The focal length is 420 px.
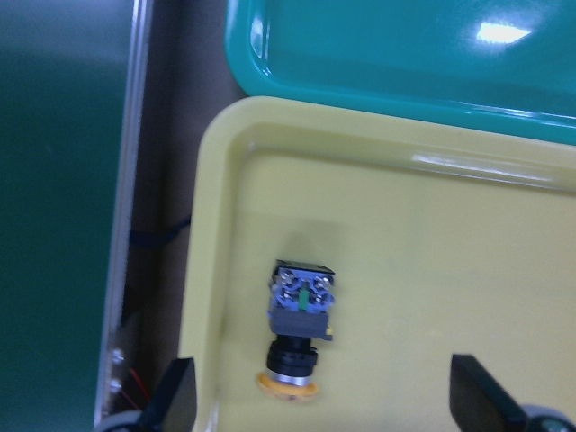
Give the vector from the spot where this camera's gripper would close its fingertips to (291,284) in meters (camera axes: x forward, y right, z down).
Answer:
(0.078, -0.012, -0.019)

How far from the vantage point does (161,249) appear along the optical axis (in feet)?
0.844

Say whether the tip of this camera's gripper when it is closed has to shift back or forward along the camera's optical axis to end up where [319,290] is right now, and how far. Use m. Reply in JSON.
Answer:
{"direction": "forward", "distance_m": 0.079}

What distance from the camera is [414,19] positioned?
0.869 feet

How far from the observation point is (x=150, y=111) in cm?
24.6

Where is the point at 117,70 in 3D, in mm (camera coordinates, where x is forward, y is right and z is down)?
(179, -76, -62)

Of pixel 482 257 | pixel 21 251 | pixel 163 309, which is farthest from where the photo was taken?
pixel 482 257

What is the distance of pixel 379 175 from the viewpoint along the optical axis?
0.879ft

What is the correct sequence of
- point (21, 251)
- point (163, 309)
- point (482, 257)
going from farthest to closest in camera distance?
point (482, 257) → point (163, 309) → point (21, 251)

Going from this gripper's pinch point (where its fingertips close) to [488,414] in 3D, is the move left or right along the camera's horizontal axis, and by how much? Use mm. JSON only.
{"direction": "right", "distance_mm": 44}

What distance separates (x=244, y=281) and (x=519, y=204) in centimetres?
19.2

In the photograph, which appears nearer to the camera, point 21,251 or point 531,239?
point 21,251

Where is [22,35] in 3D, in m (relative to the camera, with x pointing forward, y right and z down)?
(0.174, -0.114, -0.075)

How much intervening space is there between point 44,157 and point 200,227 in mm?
82

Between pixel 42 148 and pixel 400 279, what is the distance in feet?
0.705

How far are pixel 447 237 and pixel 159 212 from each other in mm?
187

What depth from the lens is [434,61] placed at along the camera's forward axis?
26.9 cm

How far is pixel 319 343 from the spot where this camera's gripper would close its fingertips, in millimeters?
115

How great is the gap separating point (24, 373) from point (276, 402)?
5.86 inches

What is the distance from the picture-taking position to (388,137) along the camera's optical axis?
0.238m

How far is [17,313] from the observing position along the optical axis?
0.593ft

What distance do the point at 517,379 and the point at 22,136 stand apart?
13.04 inches

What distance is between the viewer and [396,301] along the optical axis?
276 mm

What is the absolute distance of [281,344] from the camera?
0.794 ft

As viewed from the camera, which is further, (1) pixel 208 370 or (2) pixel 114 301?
(1) pixel 208 370

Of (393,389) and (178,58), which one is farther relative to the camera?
(393,389)

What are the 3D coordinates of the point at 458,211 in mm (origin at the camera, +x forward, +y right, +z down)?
(277, 110, -1)
